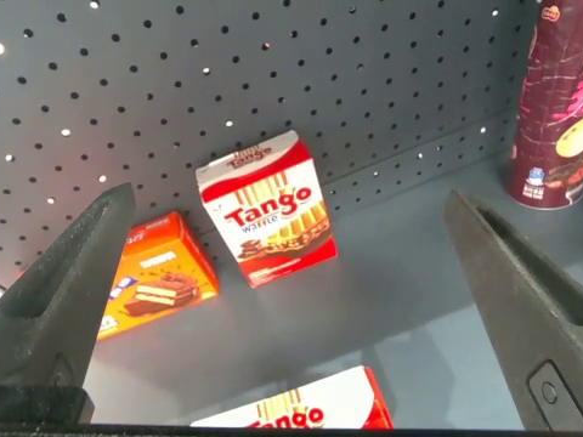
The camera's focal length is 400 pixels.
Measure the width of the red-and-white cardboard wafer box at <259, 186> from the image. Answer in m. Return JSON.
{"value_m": 0.09}
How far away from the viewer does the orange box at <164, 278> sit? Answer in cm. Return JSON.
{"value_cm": 35}
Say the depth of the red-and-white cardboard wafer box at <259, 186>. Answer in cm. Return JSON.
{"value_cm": 30}
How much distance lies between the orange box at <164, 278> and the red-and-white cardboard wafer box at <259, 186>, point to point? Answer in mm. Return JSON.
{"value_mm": 124}
